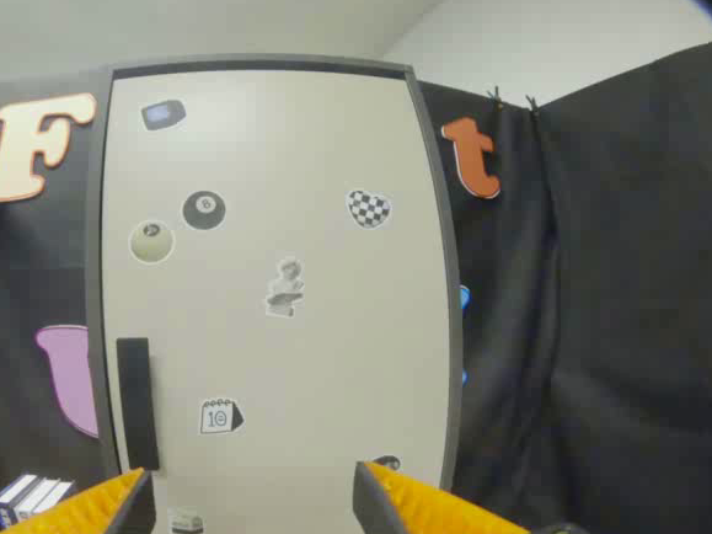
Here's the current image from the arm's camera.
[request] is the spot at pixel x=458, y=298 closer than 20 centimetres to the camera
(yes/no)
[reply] no
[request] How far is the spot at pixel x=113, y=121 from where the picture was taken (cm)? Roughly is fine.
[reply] 37 centimetres
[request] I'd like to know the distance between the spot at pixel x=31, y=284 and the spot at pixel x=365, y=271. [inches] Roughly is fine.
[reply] 29 inches
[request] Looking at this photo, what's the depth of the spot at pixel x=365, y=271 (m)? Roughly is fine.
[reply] 0.42 metres
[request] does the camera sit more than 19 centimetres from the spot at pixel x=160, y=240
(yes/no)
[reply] yes
